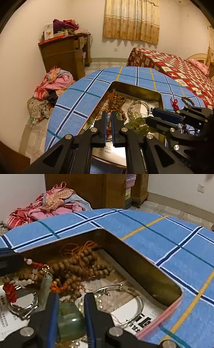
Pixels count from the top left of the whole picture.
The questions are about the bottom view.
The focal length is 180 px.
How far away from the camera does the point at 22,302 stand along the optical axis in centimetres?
17.9

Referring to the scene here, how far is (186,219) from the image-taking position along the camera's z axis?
1858 mm

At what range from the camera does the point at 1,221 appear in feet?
3.463

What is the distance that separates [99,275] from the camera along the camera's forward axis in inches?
9.04

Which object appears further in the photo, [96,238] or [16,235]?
[16,235]

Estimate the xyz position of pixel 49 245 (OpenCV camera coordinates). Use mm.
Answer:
(-70, -18, 207)

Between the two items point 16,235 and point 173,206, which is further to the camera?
point 173,206

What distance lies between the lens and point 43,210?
1.077 metres

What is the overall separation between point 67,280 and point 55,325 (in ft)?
0.367

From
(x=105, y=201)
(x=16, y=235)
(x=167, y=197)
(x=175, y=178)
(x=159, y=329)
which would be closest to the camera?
(x=159, y=329)

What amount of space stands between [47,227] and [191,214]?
2.114 m

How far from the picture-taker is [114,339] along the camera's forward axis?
77mm

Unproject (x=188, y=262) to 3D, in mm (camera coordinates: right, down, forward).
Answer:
(135, 3, 268)

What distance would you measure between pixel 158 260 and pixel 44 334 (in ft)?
0.732

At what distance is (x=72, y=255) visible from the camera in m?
0.226

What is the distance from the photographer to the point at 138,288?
0.731 ft

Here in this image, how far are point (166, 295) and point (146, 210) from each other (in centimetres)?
188.2

